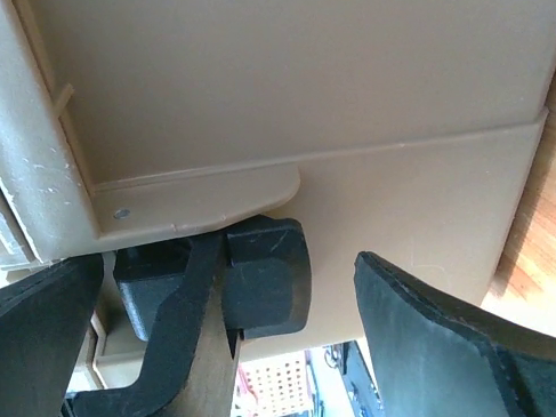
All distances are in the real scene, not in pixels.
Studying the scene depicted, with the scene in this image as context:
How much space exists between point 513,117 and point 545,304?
0.08 meters

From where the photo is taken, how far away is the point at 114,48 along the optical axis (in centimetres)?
11.1

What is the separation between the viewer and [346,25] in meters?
0.12

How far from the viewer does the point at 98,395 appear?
0.288 feet

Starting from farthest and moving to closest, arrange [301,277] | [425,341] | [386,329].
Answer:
[301,277], [386,329], [425,341]

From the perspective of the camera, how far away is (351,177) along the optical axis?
153 mm

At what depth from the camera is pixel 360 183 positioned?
156mm

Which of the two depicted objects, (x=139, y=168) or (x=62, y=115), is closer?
(x=62, y=115)

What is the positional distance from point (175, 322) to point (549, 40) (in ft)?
0.45

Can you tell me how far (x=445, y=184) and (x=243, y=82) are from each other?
83 mm

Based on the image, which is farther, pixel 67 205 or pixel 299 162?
pixel 299 162

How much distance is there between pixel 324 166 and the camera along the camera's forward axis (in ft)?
0.49

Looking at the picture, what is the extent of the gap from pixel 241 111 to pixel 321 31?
0.03 meters

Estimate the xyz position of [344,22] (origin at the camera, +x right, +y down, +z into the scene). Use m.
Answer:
(0.018, -0.051, 0.122)

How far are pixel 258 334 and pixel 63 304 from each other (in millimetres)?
68

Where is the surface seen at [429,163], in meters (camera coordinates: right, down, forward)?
(0.052, -0.015, 0.156)

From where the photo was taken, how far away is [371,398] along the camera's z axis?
49.7 centimetres

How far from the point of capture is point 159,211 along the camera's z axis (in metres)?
0.13

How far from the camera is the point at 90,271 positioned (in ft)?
0.46

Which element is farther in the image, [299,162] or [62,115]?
[299,162]

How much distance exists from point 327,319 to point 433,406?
0.327 feet

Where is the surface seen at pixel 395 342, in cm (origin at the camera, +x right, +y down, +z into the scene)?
(2.9, 3.3, 11.3)

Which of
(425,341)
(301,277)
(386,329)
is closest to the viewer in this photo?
(425,341)
